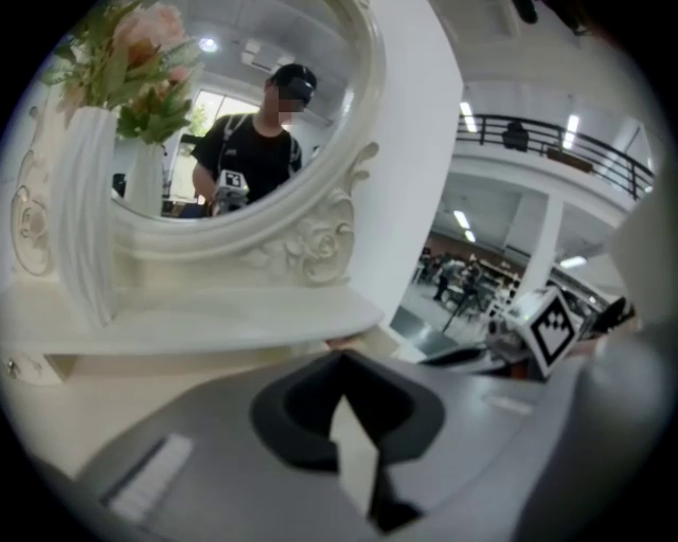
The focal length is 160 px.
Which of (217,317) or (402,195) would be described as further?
(402,195)

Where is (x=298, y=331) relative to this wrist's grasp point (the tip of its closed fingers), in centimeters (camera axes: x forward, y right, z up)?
(9.5, -6.5, -3.0)

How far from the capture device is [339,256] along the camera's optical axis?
13.36 inches

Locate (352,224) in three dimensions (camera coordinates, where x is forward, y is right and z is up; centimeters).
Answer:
(32.4, 2.5, 9.5)

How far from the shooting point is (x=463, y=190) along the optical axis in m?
2.478

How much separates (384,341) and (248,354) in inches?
9.78

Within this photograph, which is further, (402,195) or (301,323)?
(402,195)

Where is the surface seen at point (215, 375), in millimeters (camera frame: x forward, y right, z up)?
(172, -181, -153)

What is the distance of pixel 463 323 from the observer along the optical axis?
2.827 meters

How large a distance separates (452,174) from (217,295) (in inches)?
123.13

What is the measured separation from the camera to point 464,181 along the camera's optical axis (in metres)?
2.086

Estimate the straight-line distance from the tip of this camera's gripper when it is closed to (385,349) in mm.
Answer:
218

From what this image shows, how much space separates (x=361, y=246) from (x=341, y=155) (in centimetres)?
22.7

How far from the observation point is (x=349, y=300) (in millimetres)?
337

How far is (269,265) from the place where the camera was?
25.9 cm

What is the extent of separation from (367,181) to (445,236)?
5242 mm

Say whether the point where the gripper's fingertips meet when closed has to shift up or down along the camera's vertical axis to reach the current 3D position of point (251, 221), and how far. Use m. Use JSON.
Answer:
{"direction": "up", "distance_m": 0.122}

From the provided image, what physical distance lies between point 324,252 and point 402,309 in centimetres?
270.5

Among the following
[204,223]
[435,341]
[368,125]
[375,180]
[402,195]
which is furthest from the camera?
[435,341]

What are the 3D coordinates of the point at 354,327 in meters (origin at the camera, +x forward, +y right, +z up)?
(0.249, 0.023, -0.093)

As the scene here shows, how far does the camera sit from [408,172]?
40.9 centimetres

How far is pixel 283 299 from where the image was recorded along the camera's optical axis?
26.6 centimetres

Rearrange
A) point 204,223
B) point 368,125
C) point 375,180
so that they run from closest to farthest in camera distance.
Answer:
1. point 204,223
2. point 368,125
3. point 375,180

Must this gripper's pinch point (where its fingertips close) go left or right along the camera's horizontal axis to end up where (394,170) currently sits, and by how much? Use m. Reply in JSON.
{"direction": "right", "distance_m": 0.137}

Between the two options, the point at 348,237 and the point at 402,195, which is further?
the point at 402,195

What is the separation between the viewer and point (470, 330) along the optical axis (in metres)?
2.575

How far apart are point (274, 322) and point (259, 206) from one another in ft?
0.540
